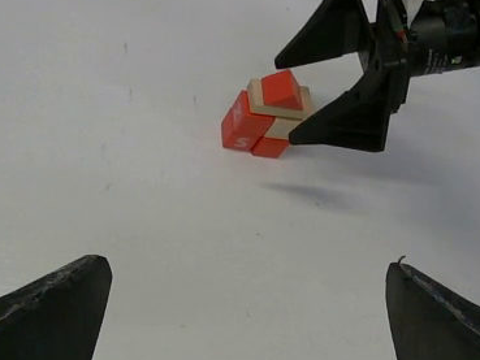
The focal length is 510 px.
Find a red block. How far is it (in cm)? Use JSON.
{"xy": [243, 128], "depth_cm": 47.3}
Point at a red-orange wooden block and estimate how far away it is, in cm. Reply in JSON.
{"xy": [269, 147], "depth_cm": 50.3}
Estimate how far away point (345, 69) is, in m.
0.63
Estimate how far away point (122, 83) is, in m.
0.49
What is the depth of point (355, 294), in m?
0.49
